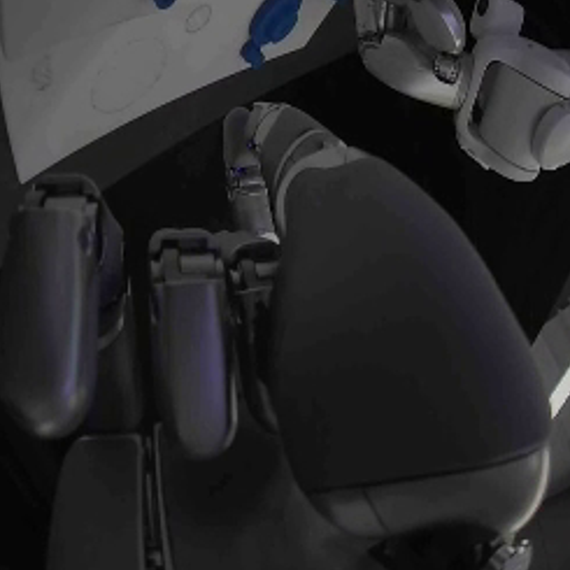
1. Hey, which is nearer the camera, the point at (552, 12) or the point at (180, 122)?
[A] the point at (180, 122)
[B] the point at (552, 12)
A
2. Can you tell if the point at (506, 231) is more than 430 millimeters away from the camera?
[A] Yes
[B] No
A
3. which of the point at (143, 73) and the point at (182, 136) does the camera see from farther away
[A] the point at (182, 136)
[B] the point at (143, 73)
A
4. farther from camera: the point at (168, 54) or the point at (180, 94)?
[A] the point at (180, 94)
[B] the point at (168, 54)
A
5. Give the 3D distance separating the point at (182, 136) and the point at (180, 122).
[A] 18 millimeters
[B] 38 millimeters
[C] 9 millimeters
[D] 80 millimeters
B
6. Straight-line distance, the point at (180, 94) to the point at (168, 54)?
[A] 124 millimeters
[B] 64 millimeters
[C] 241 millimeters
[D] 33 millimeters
B
